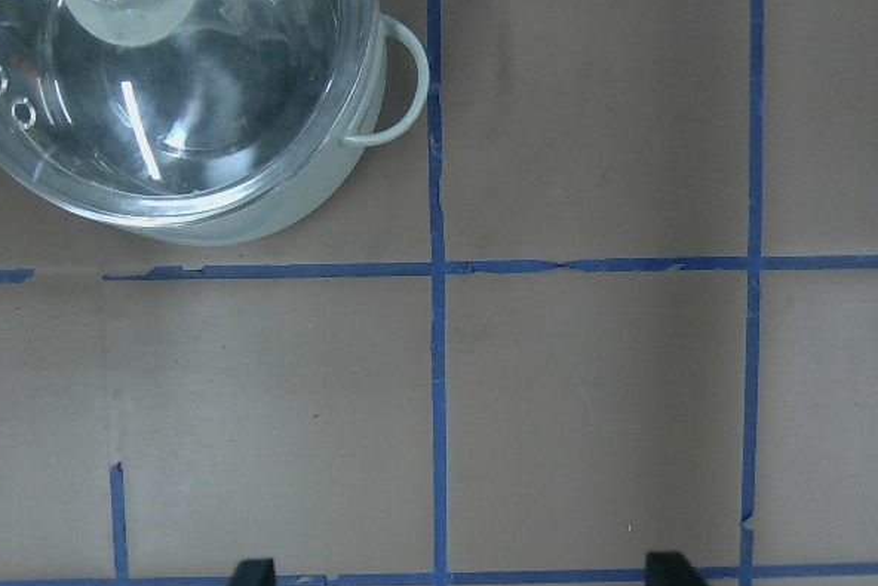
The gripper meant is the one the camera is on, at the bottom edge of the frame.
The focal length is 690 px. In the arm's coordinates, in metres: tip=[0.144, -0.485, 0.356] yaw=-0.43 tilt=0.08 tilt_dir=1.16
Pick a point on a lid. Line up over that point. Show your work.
Lid: pixel (147, 100)
Where the gripper would land: (425, 400)
Offset right in the image ≈ -0.171 m
Offset up in the image ≈ 0.199 m
Image right, in the arm's axes = (cos(yaw), sin(yaw)) = (cos(-0.43), sin(-0.43)) = (0.909, -0.417)
Image up, in the arm's axes = (-sin(yaw), cos(yaw)) = (0.417, 0.909)
Move = offset right × image right + offset up × image up = -0.171 × (0.909, -0.417) + 0.199 × (0.417, 0.909) = (-0.072, 0.252) m
Goal = tip + move = (0.144, -0.485) + (-0.072, 0.252) = (0.072, -0.233) m
Length of the move = √((-0.072)² + 0.252²) = 0.262 m
Already lined up (within 0.02 m)? 0.262 ≥ 0.02, so no
